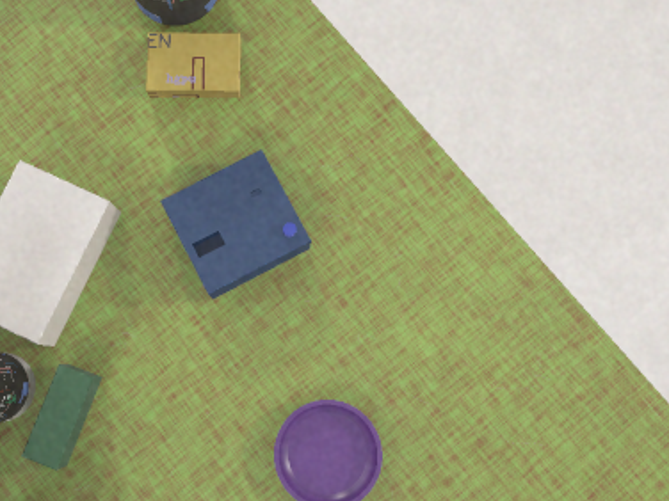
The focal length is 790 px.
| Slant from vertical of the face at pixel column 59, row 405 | 90° |
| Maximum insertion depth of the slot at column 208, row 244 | 12 millimetres |
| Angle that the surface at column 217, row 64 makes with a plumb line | 90° |
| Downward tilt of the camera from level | 81° |
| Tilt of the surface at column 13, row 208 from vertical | 90° |
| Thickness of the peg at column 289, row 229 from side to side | 9 millimetres |
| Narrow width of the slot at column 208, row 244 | 11 millimetres |
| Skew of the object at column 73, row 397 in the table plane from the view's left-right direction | 70° |
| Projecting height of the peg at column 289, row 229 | 6 millimetres |
